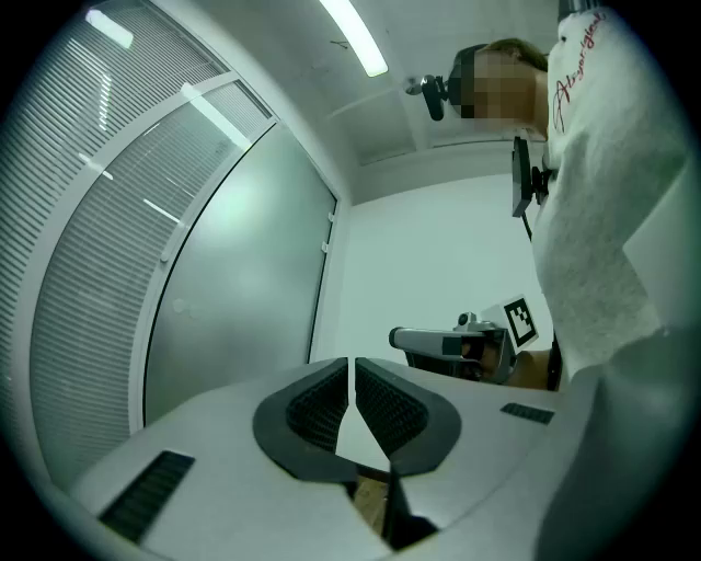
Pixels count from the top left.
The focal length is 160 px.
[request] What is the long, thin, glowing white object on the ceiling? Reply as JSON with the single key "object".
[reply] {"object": "ceiling light"}
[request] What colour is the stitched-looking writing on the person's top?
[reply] The writing is red.
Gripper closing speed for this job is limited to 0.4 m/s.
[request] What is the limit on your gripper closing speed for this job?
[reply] Your gripper closing speed is limited to 0.4 m/s.
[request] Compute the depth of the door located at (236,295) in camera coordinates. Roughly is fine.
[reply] The door located at (236,295) sits about 0.7 m away.
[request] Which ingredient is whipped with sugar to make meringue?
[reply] Egg whites
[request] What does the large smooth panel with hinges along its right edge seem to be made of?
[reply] Frosted glass
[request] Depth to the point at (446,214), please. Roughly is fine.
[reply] It's 1.2 m away.
